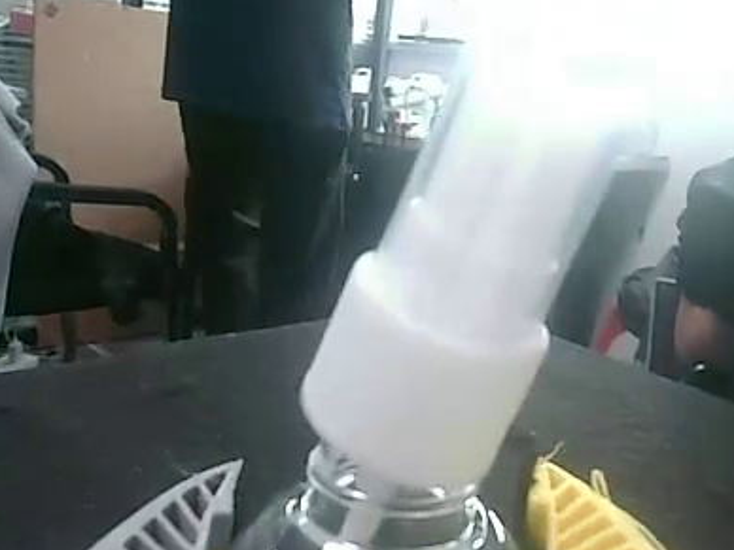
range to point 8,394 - 327 mm
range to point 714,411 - 377 mm
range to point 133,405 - 329 mm
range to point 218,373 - 363 mm
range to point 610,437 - 340 mm
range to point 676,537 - 276 mm
